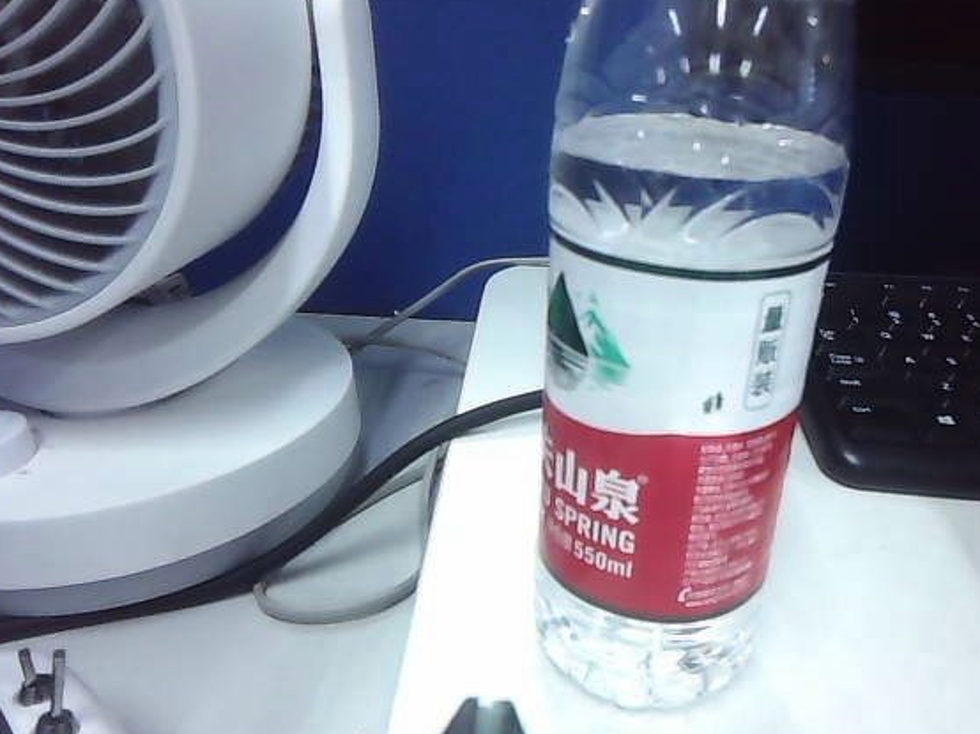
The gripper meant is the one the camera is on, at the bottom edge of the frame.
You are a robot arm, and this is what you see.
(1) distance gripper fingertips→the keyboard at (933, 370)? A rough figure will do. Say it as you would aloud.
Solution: Thirty-one centimetres
